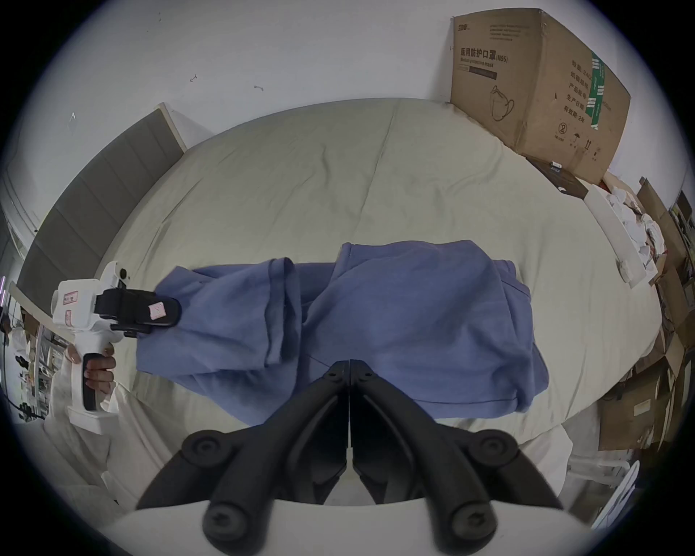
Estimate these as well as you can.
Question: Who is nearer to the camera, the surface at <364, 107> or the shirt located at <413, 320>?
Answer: shirt located at <413, 320>

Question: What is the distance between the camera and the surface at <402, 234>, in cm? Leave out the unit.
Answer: 24.7

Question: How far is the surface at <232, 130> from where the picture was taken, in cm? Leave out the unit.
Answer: 74.6

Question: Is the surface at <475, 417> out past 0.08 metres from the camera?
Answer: yes

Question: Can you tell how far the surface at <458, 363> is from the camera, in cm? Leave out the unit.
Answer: 14.5

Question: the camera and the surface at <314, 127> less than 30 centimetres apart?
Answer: no

